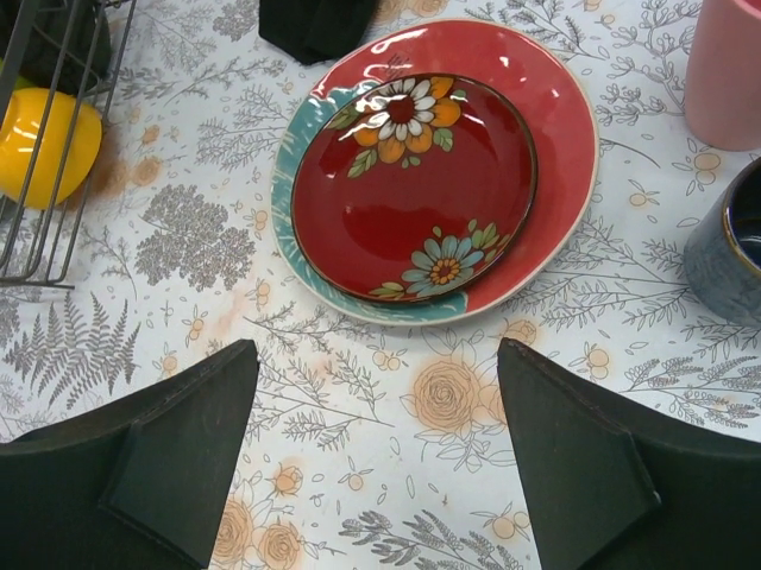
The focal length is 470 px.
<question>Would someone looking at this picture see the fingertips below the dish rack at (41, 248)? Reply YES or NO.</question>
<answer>YES</answer>
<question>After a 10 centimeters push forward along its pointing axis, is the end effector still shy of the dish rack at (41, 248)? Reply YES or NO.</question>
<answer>YES</answer>
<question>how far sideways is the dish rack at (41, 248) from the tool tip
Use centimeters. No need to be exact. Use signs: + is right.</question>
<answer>-29</answer>
